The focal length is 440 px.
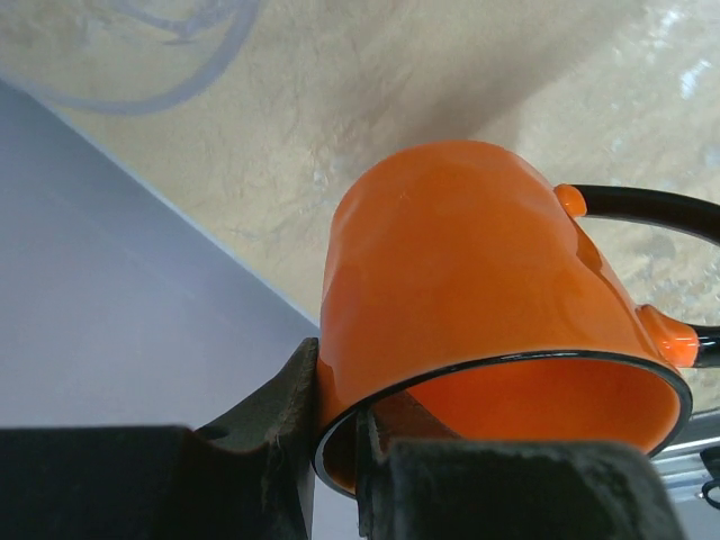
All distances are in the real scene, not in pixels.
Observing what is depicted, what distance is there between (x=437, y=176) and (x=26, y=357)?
18.3 cm

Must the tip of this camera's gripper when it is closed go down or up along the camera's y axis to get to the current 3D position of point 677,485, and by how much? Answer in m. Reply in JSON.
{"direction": "down", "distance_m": 0.153}

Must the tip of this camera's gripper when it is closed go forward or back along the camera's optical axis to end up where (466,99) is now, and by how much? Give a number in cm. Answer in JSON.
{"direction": "forward", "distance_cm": 2.6}

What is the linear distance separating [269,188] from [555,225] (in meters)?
0.148

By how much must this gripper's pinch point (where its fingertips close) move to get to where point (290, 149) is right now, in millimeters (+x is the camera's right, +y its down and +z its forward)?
(-26, -81, 50)

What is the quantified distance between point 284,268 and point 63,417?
123 millimetres

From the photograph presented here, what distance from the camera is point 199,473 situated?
3.7 centimetres

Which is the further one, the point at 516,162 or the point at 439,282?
the point at 516,162

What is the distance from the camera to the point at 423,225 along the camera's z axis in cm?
10.4

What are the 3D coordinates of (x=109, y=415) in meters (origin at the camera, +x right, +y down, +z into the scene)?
(-0.115, 0.064, 0.195)

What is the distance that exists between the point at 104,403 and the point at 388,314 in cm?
16.7

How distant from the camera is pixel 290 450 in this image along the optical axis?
0.064 metres

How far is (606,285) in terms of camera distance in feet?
0.305

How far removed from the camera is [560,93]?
0.169m

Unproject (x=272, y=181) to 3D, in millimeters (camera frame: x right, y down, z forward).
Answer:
(-45, -44, 211)

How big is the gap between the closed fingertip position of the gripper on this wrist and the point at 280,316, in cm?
14.8

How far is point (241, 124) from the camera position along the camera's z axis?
192 millimetres

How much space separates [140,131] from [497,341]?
0.192 meters

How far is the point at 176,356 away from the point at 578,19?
0.234m

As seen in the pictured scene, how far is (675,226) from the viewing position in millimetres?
117

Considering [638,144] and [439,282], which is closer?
[439,282]

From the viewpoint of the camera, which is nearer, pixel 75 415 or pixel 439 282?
pixel 439 282

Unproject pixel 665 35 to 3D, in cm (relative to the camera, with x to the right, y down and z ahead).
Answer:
(10.5, -8.4, 15.2)

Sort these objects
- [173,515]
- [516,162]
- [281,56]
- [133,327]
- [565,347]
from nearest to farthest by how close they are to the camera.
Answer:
[173,515] < [565,347] < [516,162] < [281,56] < [133,327]

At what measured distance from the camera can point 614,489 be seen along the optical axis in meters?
0.031

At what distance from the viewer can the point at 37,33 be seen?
0.572 ft

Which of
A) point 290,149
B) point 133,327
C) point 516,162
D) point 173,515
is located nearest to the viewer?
point 173,515
